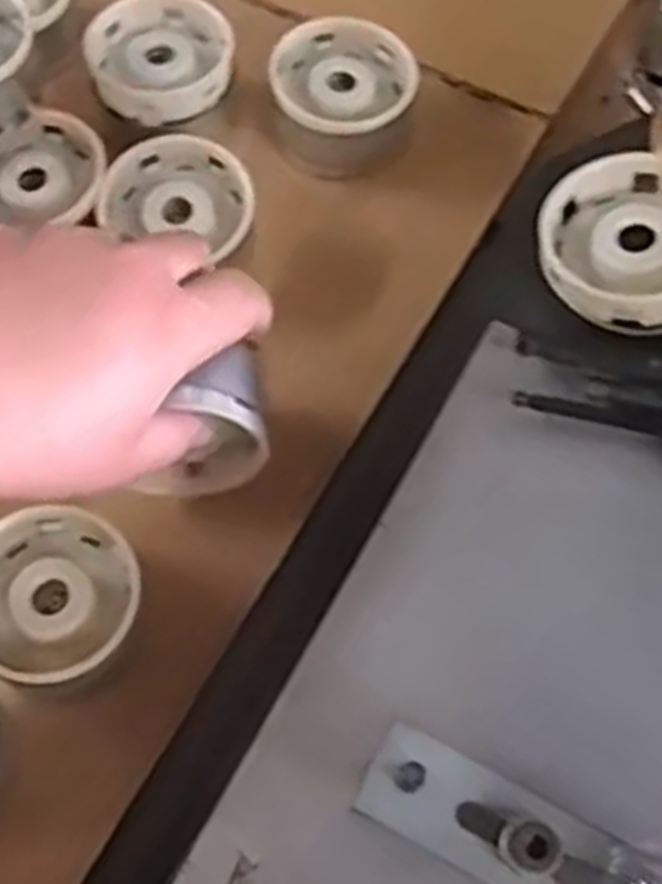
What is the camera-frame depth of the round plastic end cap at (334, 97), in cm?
52.7
